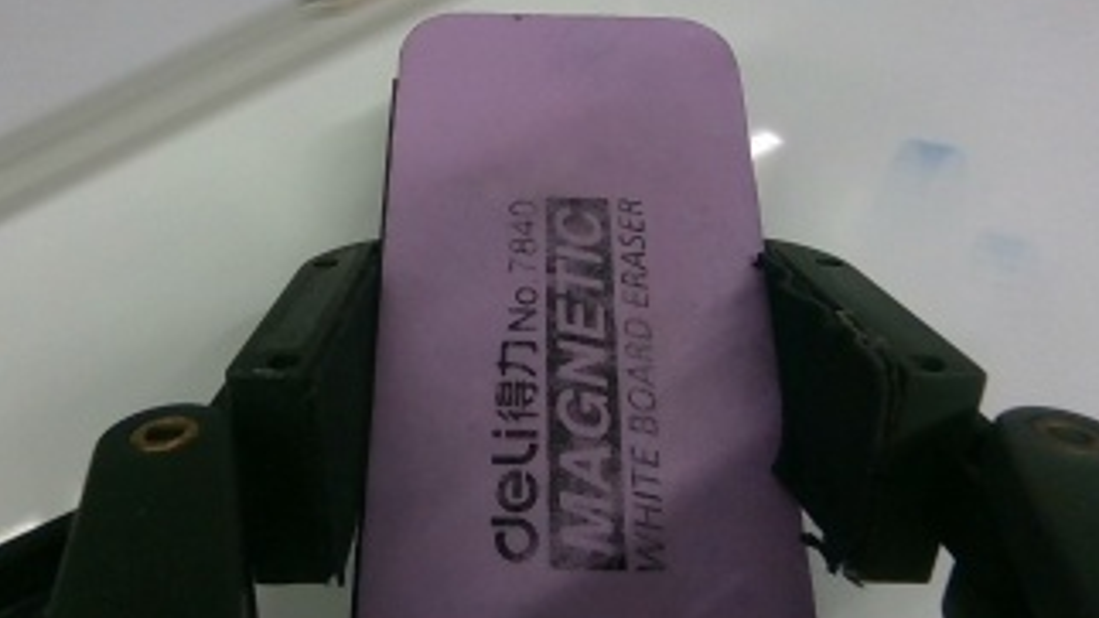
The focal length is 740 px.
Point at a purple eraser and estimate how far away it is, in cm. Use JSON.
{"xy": [585, 554], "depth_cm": 7.6}
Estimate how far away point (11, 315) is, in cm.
12.7
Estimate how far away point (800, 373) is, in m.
0.079
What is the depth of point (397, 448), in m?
0.079
